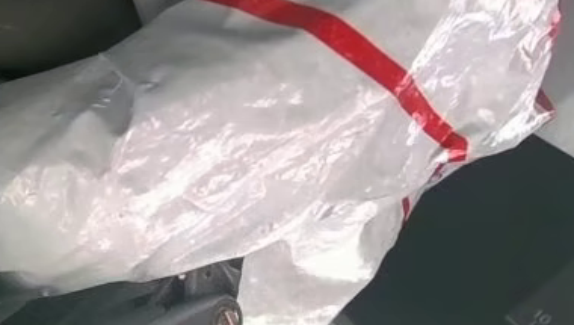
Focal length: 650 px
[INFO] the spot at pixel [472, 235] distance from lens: 13.6 in
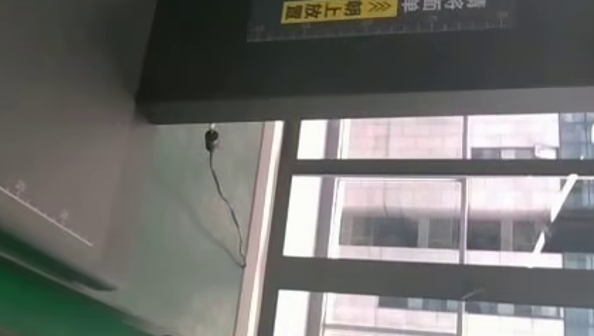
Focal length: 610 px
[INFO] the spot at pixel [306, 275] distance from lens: 140.7 in
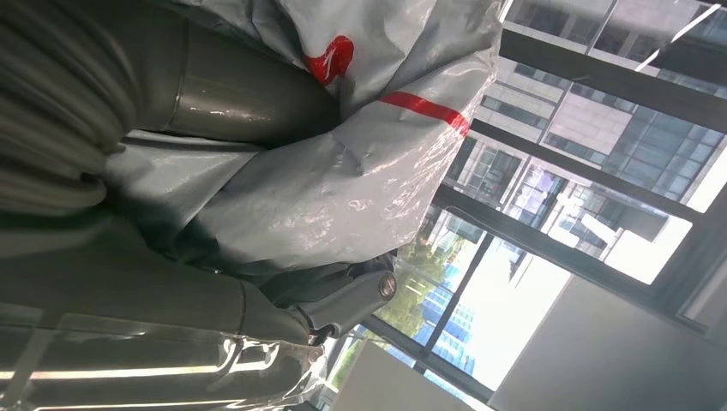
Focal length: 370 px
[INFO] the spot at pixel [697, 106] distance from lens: 96.2 in
